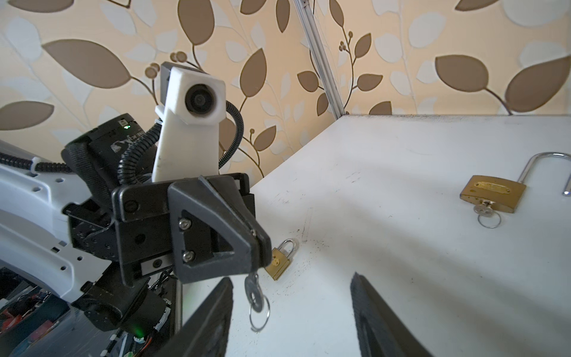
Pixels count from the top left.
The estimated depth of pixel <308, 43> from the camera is 73.7 centimeters.
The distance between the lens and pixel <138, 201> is 12.7 centimeters.
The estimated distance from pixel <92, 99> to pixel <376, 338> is 72.9 centimeters.
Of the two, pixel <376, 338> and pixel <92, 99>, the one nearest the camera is pixel <376, 338>.
